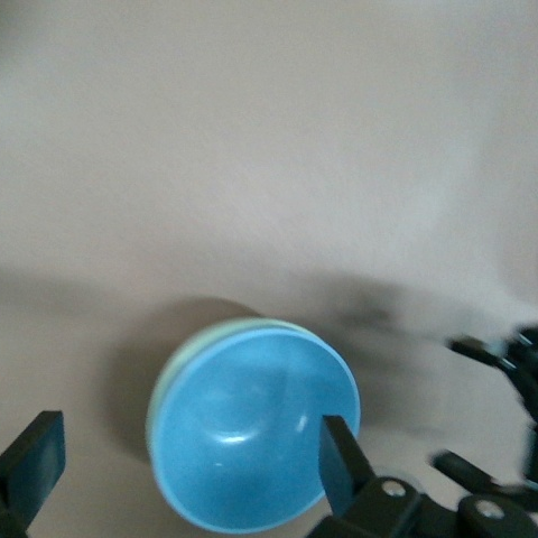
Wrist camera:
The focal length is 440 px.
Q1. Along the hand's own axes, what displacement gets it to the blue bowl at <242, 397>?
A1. 2.6 cm right / 3.8 cm down / 14.2 cm forward

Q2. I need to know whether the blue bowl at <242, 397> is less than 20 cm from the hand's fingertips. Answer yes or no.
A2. yes

